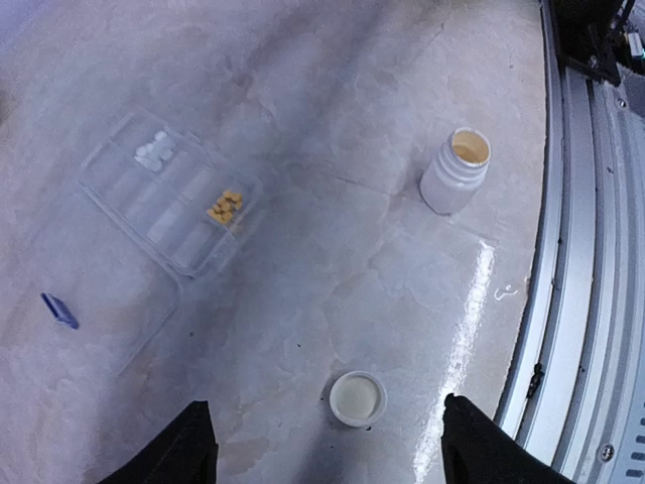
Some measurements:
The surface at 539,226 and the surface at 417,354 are 110 mm apart.
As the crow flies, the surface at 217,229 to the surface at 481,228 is 150 mm.
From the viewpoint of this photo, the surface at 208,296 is 181 mm away.
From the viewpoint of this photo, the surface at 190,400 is 161 mm away.
